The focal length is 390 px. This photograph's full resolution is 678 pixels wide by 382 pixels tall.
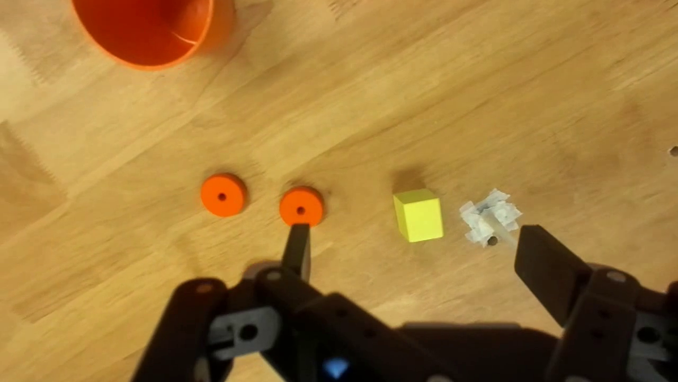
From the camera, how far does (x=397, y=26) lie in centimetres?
28.5

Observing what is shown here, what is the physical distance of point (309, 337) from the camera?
0.092 meters

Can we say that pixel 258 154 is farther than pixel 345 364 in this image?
Yes

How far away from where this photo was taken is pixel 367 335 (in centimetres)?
8.4

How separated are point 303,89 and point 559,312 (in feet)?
0.762

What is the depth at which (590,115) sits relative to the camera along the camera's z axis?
305mm

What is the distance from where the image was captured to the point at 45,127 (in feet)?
1.024

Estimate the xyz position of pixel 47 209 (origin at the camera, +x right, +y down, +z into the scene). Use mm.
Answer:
(-254, 14, 336)

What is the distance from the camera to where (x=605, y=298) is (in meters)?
0.098

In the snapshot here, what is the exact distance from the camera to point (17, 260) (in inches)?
13.93

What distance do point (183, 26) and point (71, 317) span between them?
0.967 feet

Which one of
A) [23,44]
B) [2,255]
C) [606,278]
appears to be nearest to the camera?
[606,278]

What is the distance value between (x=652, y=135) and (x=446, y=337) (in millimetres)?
321

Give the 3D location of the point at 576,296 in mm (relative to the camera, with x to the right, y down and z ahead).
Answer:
(74, 32, 122)

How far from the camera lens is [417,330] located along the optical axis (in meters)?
0.096

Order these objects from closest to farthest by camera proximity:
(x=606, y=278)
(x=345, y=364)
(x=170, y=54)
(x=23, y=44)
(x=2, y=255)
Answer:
(x=345, y=364), (x=606, y=278), (x=170, y=54), (x=23, y=44), (x=2, y=255)

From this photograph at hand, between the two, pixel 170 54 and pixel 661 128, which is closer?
pixel 170 54

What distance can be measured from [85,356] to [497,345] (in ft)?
1.443

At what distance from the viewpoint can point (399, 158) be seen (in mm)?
319

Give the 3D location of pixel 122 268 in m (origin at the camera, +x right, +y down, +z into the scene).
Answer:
(-0.200, 0.069, 0.356)

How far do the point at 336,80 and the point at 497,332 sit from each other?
0.789 feet

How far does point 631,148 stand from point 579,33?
104 millimetres

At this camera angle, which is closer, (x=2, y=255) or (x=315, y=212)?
(x=315, y=212)
